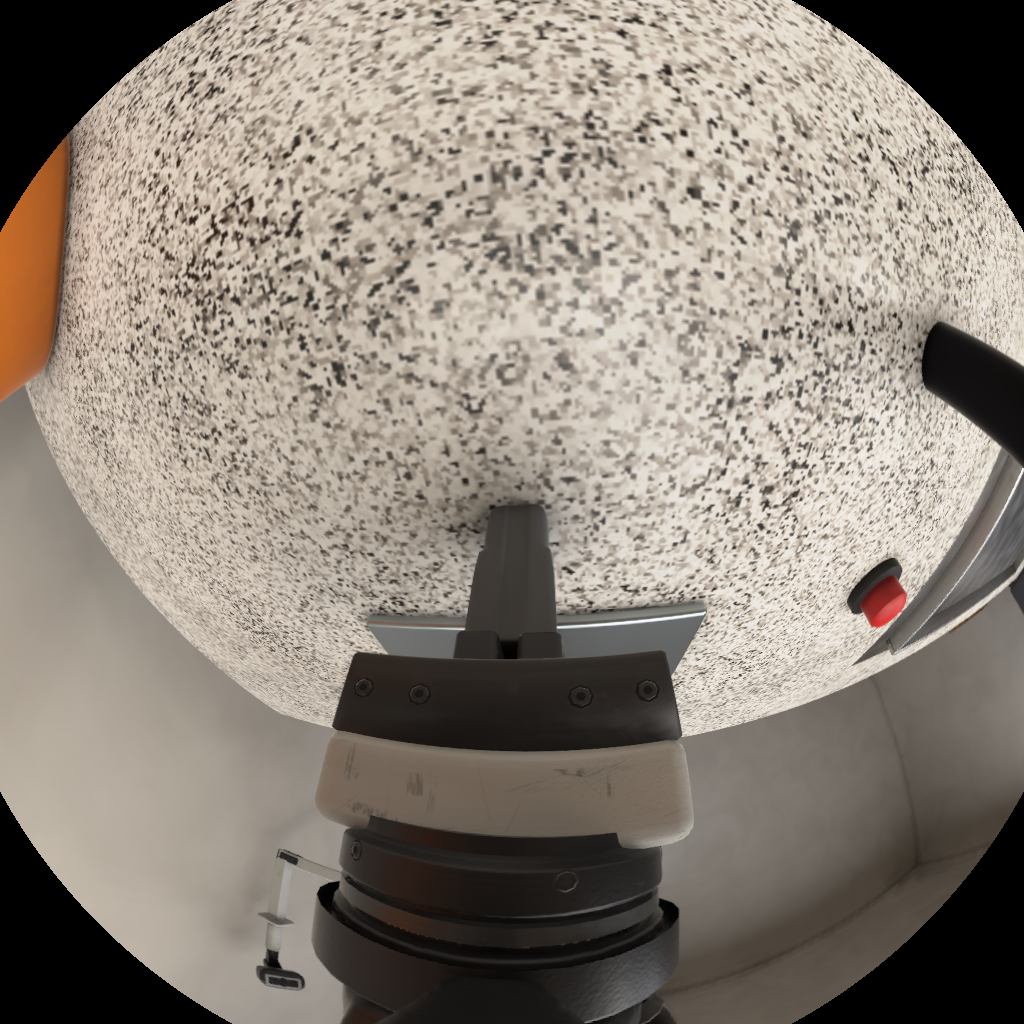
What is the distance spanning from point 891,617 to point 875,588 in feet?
0.087

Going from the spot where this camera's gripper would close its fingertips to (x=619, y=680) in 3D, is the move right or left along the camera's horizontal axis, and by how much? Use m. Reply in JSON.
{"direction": "right", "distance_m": 0.018}

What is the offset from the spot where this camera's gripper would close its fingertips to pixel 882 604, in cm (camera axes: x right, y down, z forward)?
(24.0, 5.7, 0.2)

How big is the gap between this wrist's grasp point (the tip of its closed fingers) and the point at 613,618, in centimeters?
7.2

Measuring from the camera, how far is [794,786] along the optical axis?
5.677 ft

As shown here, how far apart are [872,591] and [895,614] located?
28 mm

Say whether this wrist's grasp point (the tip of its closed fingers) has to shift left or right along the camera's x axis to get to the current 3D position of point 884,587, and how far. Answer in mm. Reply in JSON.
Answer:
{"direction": "right", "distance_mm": 245}

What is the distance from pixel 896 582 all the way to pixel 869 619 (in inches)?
1.27

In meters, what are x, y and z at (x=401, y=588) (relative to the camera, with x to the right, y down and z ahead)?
(-0.053, 0.037, 0.160)

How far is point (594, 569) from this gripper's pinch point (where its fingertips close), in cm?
4.1

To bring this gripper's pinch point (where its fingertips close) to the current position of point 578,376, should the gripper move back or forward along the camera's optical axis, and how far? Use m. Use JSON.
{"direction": "back", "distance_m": 0.035}

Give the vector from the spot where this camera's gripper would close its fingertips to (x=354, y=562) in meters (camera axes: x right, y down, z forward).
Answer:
(-0.076, 0.020, 0.020)

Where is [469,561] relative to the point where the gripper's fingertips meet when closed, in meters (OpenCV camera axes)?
(-0.020, 0.017, 0.015)

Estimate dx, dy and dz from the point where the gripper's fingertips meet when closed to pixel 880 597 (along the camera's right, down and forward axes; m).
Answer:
(0.241, 0.053, 0.005)

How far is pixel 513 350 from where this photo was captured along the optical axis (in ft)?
0.299

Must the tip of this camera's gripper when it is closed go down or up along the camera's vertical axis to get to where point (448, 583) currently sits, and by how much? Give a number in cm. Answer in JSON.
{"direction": "down", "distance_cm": 2.9}

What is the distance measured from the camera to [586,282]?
0.078m

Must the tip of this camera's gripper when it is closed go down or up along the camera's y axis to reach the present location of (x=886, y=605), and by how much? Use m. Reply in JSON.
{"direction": "down", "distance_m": 0.057}

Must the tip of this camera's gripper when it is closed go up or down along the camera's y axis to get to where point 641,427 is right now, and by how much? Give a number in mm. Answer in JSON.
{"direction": "up", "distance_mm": 30}

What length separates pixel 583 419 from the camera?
10.3 cm
